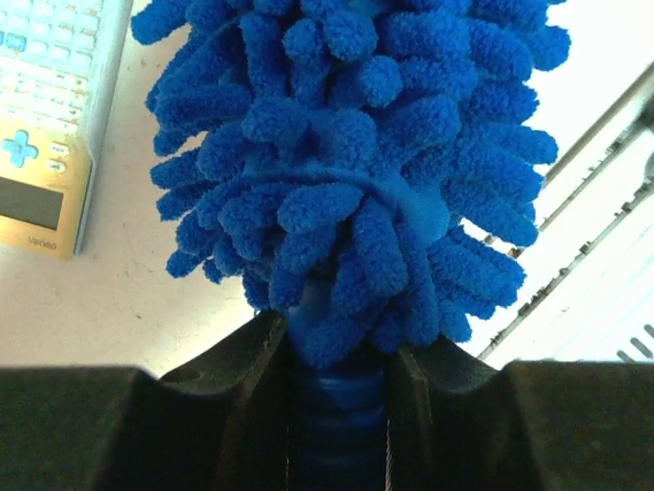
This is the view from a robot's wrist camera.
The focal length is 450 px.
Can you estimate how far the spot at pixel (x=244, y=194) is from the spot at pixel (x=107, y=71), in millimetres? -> 217 mm
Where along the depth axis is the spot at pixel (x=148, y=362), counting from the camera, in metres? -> 0.293 m
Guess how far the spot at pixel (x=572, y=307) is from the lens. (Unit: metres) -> 0.268 m
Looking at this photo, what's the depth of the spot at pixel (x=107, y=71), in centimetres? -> 26.0 cm
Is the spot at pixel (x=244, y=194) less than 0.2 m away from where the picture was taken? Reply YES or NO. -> YES
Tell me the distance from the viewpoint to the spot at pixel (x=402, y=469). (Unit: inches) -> 3.3 in
